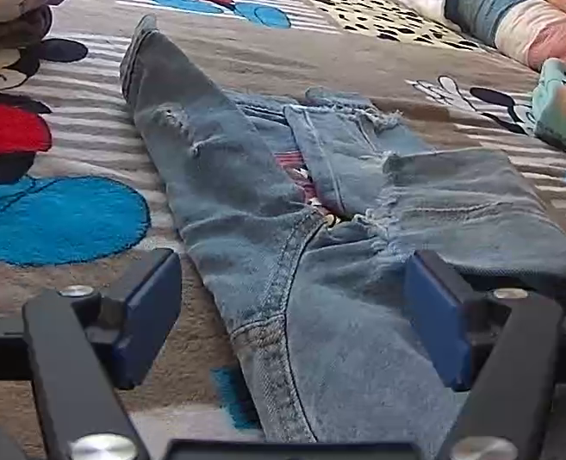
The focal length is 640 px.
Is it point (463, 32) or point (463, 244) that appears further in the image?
point (463, 32)

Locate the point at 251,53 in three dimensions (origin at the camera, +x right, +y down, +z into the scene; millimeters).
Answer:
(-31, -175, 624)

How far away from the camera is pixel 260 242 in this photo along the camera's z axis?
0.300 m

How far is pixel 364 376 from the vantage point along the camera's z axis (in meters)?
0.245

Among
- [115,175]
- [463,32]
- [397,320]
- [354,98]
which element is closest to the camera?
[397,320]

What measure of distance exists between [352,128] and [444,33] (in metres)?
0.611

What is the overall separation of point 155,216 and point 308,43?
453 mm

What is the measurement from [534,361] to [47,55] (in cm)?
49.0

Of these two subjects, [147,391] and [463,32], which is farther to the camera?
[463,32]

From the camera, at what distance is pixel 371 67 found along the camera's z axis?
715 millimetres

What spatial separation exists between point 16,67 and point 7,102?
2.54 inches

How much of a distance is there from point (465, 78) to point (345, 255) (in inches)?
22.07

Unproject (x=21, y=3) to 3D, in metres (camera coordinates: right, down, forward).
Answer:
(-0.214, -0.175, 0.465)

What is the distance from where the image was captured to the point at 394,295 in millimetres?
281

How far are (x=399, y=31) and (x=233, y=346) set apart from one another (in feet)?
2.525

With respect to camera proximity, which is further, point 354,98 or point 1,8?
point 354,98

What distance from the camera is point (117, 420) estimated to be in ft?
0.231

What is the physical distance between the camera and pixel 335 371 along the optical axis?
0.247 metres

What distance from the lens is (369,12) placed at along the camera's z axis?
38.52 inches

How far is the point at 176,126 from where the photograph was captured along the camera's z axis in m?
0.367

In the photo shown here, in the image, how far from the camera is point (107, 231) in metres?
0.314

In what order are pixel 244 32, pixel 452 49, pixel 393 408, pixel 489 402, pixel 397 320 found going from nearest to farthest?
pixel 489 402
pixel 393 408
pixel 397 320
pixel 244 32
pixel 452 49

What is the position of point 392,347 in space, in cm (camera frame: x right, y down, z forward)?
(4.3, 4.8, 25.4)
